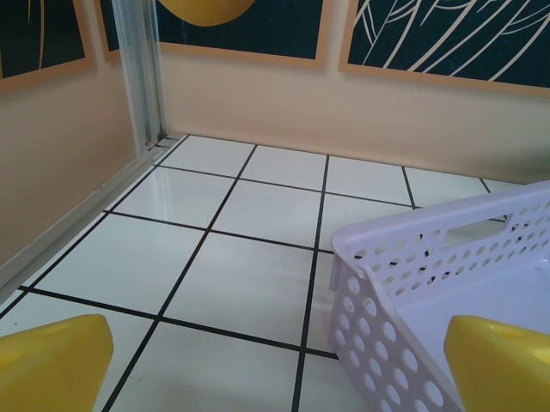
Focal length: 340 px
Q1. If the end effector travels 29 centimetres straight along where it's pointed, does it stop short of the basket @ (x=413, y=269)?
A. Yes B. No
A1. B. No

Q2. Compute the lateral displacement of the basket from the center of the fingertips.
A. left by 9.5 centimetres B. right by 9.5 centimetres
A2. B. right by 9.5 centimetres

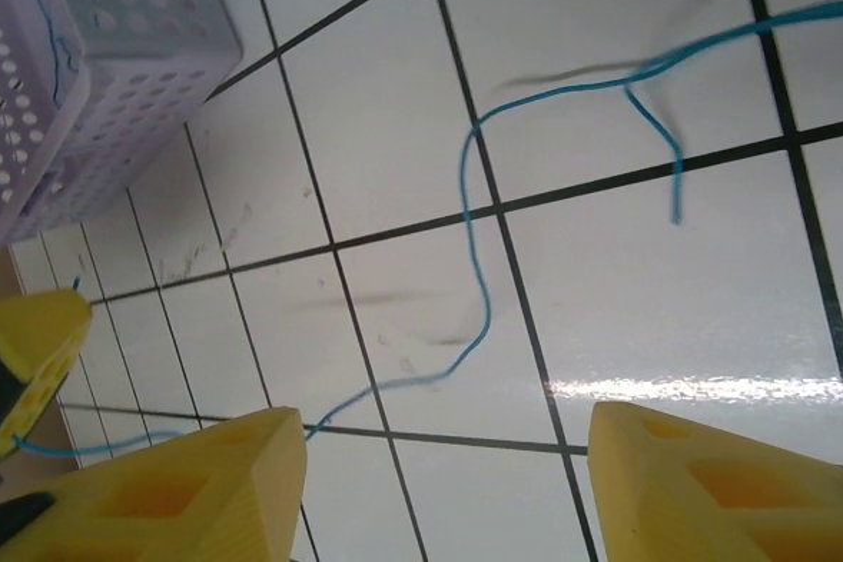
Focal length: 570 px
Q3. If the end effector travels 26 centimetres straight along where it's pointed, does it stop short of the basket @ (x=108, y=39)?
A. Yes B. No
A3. B. No

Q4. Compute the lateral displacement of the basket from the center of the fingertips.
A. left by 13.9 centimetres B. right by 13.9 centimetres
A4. A. left by 13.9 centimetres

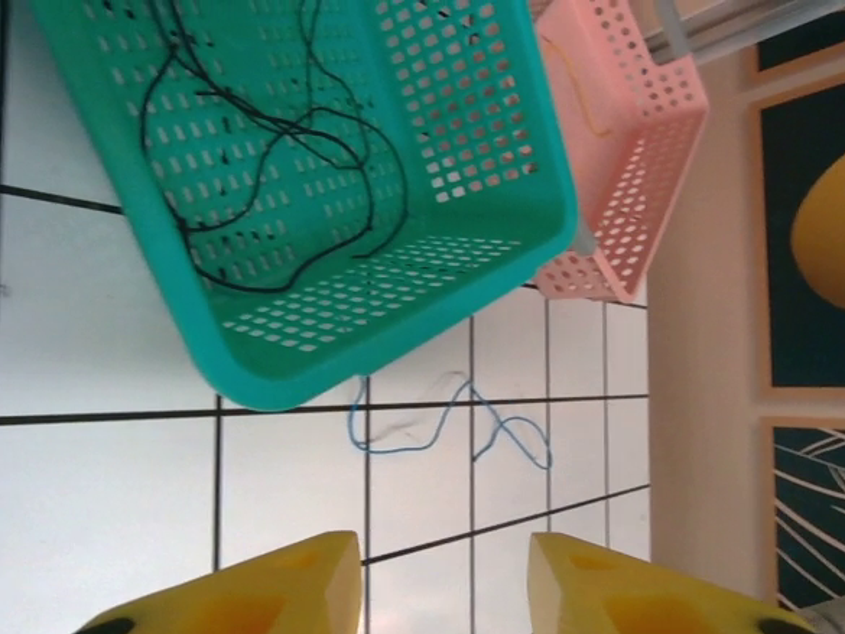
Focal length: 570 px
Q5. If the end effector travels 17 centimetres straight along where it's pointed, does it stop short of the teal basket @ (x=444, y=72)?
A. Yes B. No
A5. A. Yes

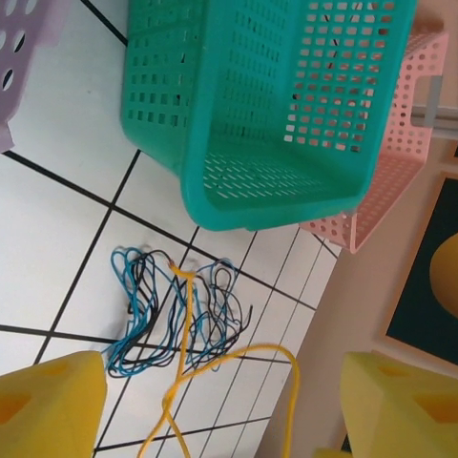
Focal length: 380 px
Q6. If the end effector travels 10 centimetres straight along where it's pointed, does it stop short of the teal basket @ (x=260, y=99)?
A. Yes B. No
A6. A. Yes

